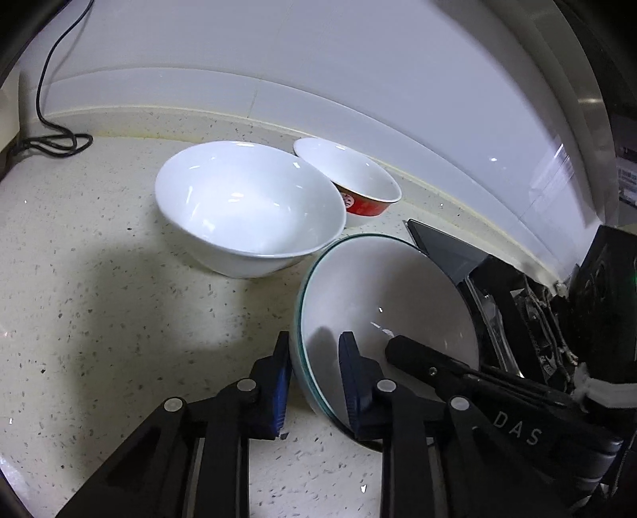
The actual distance between the spot at pixel (327,99) and the spot at pixel (172,285) is close to 265 mm.
Seen from the camera, the spot at pixel (480,203) lies at a depth of 400 mm.
In this photo, of the spot at pixel (172,285) and the spot at pixel (327,99), the one closer to the camera is the spot at pixel (172,285).
Between the spot at pixel (151,293) and the spot at pixel (200,121), the distance is 222 mm.
